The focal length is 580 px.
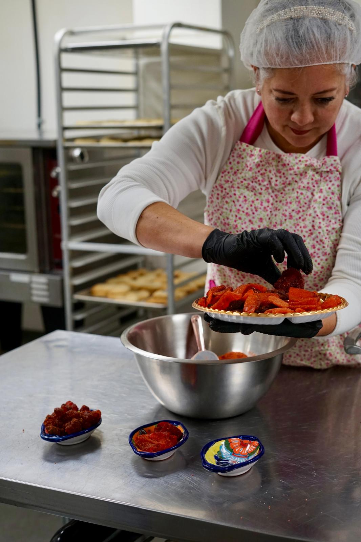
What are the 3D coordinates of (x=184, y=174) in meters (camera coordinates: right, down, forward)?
(0.01, -0.26, 1.54)

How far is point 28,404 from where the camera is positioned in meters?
1.35

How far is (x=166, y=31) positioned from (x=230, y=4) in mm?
696

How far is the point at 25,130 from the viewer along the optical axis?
3621 mm

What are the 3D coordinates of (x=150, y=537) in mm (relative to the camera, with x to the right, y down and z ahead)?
(-69, 602, 1312)

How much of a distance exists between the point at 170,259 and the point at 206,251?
156cm

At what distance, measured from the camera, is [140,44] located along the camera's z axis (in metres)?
2.67

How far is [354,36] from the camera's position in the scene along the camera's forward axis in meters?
1.33

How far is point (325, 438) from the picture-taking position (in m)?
1.18

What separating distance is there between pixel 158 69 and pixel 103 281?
126 centimetres

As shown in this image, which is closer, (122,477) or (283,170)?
(122,477)

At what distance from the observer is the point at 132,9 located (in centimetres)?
344

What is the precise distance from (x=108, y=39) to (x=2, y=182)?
1.08 meters

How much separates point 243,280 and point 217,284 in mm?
97

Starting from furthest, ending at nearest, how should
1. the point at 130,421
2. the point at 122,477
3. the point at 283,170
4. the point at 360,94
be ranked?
the point at 360,94
the point at 283,170
the point at 130,421
the point at 122,477

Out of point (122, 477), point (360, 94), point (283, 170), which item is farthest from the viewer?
point (360, 94)

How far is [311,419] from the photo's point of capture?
127 cm

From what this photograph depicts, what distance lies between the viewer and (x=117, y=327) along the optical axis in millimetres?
3539

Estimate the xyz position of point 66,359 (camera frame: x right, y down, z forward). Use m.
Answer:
(-0.32, 0.25, 1.62)

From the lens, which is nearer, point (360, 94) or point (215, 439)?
point (215, 439)

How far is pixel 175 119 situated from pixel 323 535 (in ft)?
7.87

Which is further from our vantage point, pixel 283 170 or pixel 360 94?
pixel 360 94

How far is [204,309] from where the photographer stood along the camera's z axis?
3.65 ft
